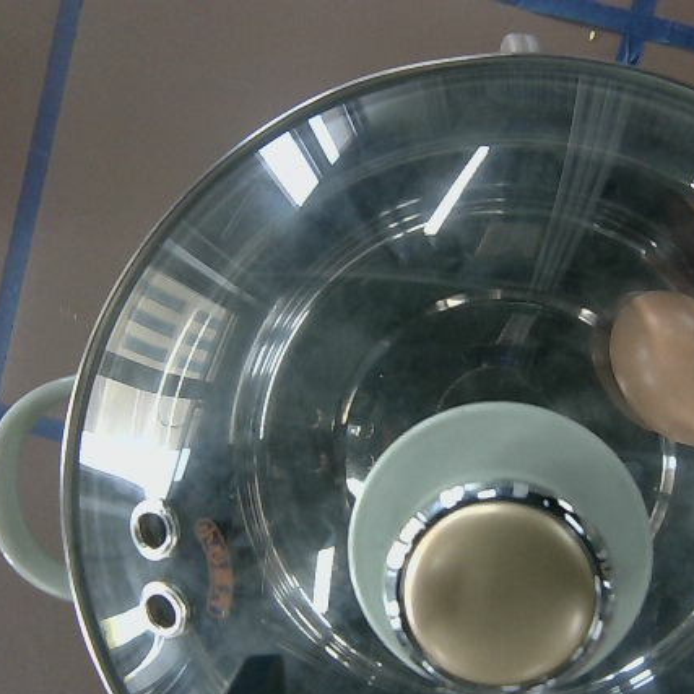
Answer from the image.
The straight-line distance between the gripper tips and the tan egg at <681, 369> is 12 centimeters.
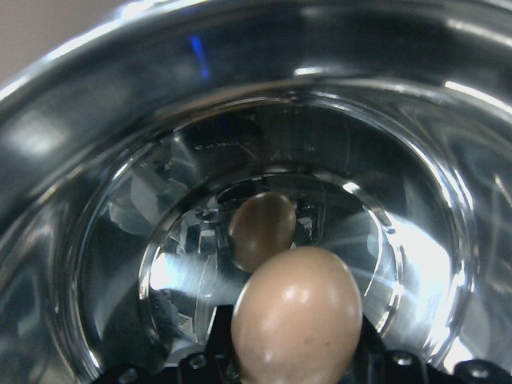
The straight-line distance between the gripper tips and the tan egg at <298, 316> is 5 centimeters.
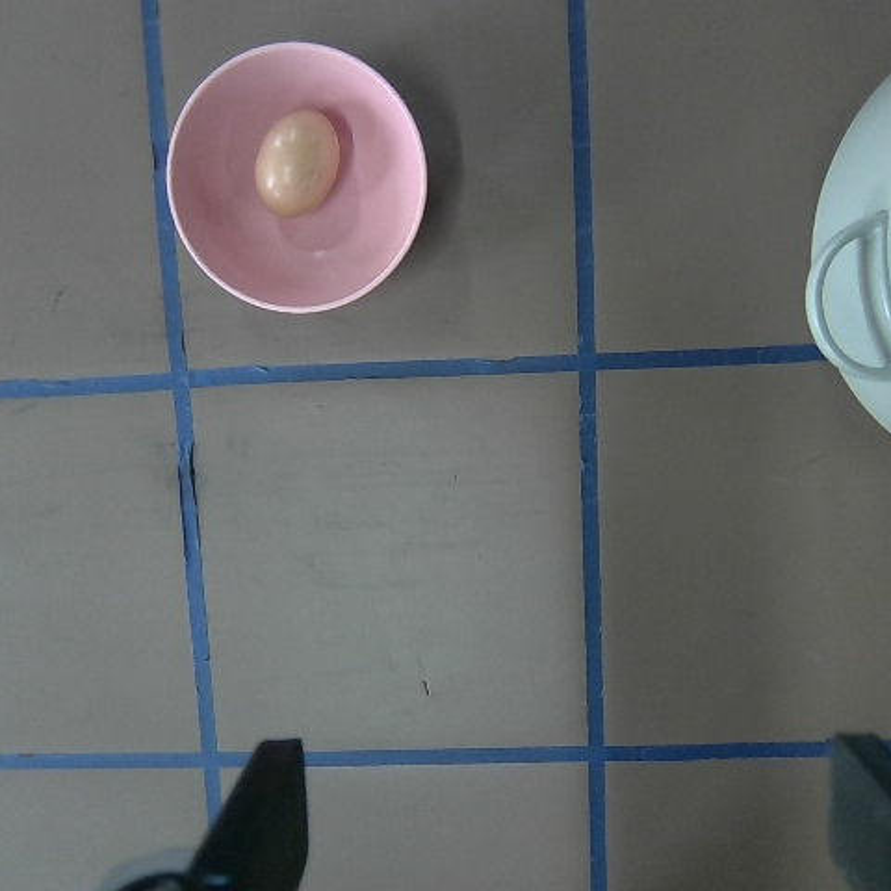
The straight-line distance between the gripper tips and the egg is 38 centimeters.
